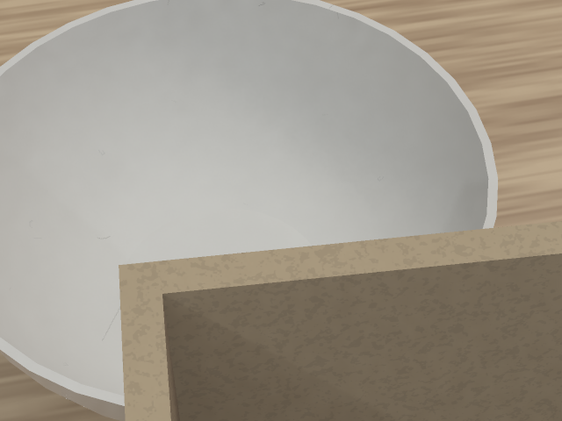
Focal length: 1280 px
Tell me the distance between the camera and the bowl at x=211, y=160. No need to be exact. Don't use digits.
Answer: nineteen inches
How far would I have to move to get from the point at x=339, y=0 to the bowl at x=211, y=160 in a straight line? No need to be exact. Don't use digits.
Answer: five inches
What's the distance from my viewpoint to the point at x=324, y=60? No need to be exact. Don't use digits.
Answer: eighteen inches
